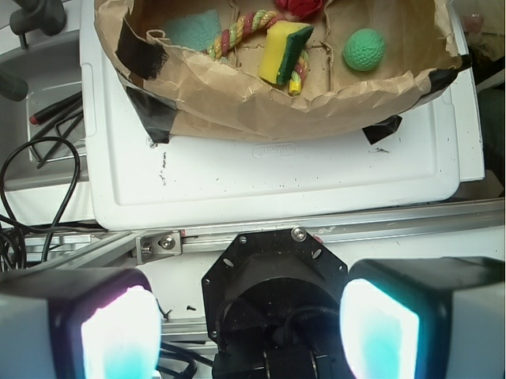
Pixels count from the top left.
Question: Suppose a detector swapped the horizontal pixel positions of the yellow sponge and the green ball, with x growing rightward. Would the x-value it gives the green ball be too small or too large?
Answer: Too small

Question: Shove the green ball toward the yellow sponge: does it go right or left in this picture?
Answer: Left

